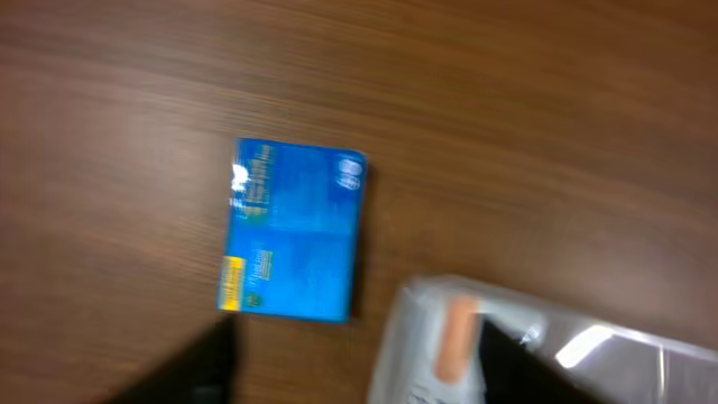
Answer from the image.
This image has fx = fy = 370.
Is the arm lined up on the blue box at <297, 183>, give or take 2cm? (yes/no)
No.

Find the depth of the blue box at <297, 183>. Answer in cm.
Approx. 23.5cm.

